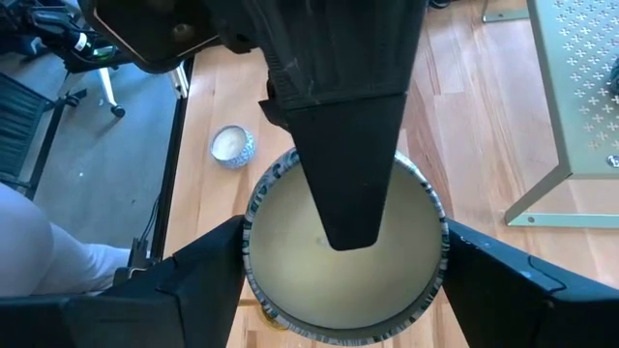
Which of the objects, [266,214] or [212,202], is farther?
[212,202]

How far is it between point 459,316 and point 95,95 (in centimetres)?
233.0

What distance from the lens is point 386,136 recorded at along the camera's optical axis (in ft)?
0.244

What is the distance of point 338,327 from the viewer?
97mm

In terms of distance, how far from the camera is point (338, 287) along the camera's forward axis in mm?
97

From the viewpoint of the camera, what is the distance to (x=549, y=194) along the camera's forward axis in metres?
0.373

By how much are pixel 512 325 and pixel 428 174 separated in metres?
0.364

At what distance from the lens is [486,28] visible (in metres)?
0.475

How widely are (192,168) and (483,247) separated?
486 mm

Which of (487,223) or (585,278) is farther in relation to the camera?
(487,223)

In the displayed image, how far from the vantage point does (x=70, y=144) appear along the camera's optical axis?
5.906 ft

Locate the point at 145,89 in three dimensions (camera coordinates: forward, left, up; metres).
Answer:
(1.807, 0.986, 0.494)

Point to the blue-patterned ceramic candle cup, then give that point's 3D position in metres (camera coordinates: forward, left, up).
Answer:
(289, 266), at (0.095, 0.008, -0.028)

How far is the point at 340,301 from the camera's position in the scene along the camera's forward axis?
9.7 cm

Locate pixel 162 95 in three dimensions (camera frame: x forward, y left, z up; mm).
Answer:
(1758, 860, 447)

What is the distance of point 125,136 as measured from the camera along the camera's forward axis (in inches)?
67.60

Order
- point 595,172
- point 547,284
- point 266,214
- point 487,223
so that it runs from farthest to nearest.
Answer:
point 487,223 > point 595,172 > point 266,214 > point 547,284

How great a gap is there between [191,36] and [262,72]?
1.397ft
